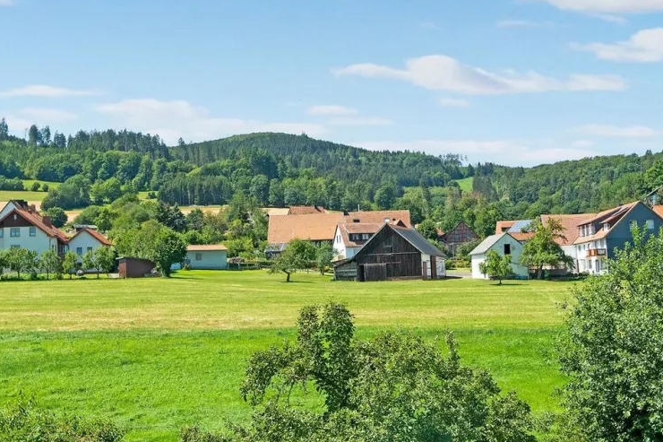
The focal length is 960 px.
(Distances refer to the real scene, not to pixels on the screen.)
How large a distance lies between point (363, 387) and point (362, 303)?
55.8 m

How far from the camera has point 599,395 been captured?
23.6m

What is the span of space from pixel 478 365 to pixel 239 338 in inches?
584

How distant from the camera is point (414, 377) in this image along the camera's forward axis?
71.5 feet

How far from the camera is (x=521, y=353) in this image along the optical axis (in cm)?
4832

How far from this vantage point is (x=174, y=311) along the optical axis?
226ft

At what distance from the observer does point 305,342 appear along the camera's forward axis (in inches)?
916

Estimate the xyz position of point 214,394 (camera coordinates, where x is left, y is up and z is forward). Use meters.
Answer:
(4.80, -7.09, 39.48)

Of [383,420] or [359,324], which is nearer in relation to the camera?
[383,420]

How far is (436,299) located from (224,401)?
144 ft

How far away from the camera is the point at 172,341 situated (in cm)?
5302

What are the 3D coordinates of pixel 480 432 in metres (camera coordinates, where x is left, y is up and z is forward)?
(-3.23, -4.59, 20.98)

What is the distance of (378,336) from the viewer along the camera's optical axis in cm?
2414

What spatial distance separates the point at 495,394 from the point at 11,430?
1274 centimetres

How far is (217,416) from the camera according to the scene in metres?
35.2

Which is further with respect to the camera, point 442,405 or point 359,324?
point 359,324

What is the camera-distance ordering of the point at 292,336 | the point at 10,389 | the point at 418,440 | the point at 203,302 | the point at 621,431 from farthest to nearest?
the point at 203,302 > the point at 292,336 > the point at 10,389 > the point at 621,431 > the point at 418,440

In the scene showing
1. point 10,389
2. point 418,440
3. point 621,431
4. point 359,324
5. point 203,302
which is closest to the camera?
point 418,440

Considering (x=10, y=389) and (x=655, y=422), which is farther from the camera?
(x=10, y=389)

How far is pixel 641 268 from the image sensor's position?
25538 millimetres

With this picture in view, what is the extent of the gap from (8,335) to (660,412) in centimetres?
4366

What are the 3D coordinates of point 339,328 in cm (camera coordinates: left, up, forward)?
(-18, -259, 2318)

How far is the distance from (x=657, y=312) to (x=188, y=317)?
45064 mm
